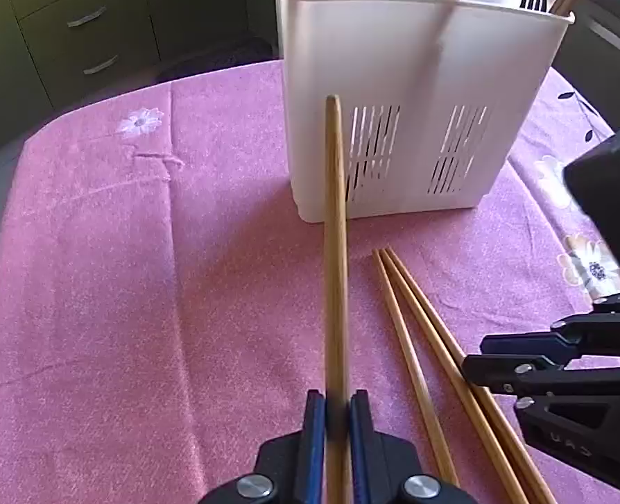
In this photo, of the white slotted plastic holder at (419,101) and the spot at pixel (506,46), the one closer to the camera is the spot at pixel (506,46).
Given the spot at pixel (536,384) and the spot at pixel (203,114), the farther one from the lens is the spot at pixel (203,114).
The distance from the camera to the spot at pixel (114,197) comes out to thirty centimetres.
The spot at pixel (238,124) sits thirty-four centimetres from the camera.
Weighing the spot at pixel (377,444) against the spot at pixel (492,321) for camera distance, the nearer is the spot at pixel (377,444).
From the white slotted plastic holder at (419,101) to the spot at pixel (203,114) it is twenty-two centimetres.
